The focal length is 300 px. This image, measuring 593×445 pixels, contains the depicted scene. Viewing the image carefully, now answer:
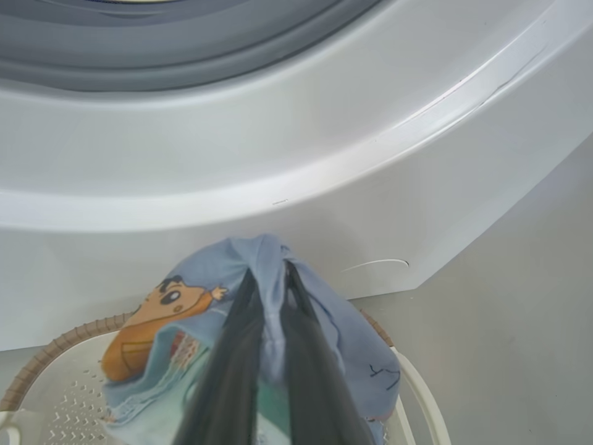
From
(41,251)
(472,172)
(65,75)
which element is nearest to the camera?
(65,75)

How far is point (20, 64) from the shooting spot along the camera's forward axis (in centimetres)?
10.6

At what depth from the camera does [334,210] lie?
0.21 m

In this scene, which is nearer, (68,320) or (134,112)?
(134,112)

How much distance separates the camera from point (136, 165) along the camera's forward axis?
0.512 ft

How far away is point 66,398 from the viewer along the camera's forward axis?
0.721 ft

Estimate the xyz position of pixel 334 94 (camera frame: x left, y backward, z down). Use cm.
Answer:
(-1.9, -15.3, -6.4)

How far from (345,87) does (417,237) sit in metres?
0.17

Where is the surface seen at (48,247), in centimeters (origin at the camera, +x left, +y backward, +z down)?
(14.1, -16.5, 1.5)

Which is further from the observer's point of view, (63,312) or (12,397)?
(63,312)

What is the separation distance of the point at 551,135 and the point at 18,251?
0.33 m

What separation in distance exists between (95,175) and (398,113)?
16.6 centimetres

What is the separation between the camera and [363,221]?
0.753 ft

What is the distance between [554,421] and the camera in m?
0.36

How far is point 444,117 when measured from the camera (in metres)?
0.17

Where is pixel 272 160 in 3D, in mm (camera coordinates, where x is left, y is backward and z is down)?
(15, -177, -36)

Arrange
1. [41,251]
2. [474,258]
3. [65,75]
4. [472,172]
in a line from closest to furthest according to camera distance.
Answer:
1. [65,75]
2. [41,251]
3. [472,172]
4. [474,258]

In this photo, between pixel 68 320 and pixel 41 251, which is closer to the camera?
pixel 41 251

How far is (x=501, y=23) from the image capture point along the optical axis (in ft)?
0.46

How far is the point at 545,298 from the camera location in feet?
1.51

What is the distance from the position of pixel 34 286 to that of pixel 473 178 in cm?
30.5

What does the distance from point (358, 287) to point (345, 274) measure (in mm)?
52

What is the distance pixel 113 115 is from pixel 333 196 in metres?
0.13
